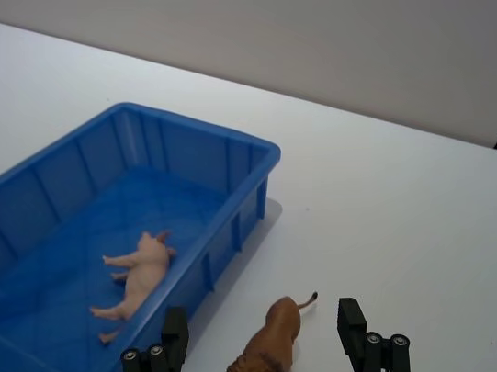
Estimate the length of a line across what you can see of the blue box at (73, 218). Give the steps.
Real size ≈ 18.0 cm
Edge pixels: (7, 171), (198, 306)
Size in pixels = √((198 − 7)² + (306 − 171)²) = 234 px
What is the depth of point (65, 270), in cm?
30.0
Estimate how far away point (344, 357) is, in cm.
25.5
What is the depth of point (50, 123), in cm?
47.3
